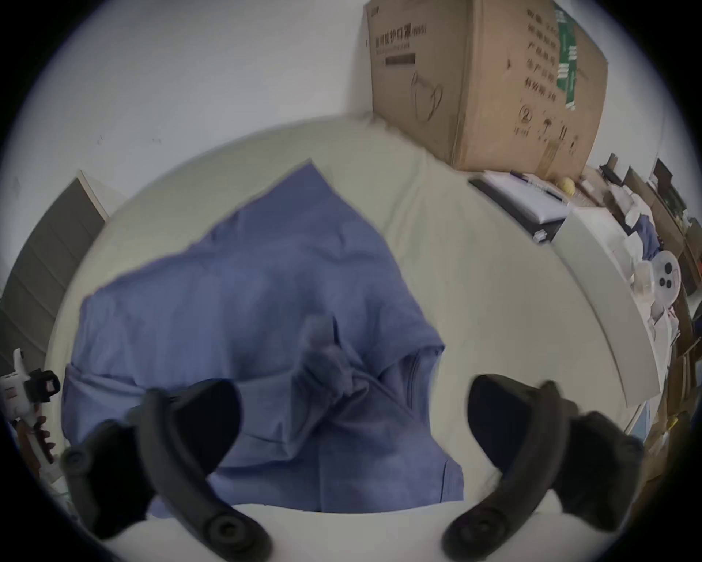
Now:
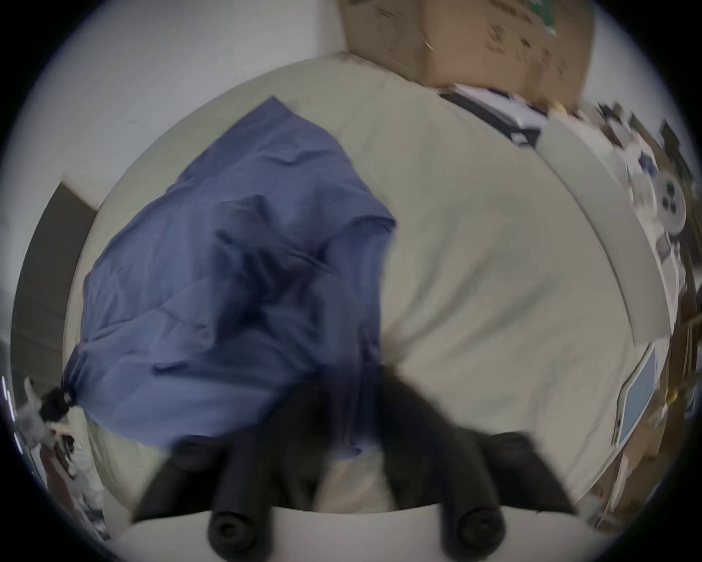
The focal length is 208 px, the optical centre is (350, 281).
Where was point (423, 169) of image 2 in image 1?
[463, 283]
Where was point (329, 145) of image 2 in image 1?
[378, 247]
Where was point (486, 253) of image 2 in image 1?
[511, 366]
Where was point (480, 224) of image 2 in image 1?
[508, 340]
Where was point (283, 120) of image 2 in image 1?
[323, 198]
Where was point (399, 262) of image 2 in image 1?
[444, 382]
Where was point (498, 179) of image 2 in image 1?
[523, 288]
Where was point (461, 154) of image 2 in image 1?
[493, 262]
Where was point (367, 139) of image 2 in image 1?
[411, 241]
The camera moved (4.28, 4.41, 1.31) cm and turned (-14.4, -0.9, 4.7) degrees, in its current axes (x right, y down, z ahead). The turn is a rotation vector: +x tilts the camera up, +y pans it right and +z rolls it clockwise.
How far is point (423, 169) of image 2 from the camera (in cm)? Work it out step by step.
In image 1: (463, 283)
Lens distortion: too large to triangulate
Estimated depth ≈ 15.1 cm
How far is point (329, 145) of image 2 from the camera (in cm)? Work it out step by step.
In image 1: (378, 247)
Lens distortion: too large to triangulate
Estimated depth ≈ 16.5 cm
